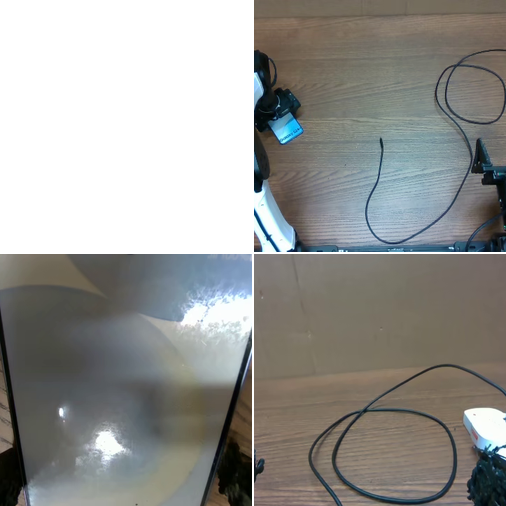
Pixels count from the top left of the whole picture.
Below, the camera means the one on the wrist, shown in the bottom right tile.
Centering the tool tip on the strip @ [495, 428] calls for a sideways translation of 16.6 cm right.
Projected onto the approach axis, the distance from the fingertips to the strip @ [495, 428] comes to 16.9 cm.
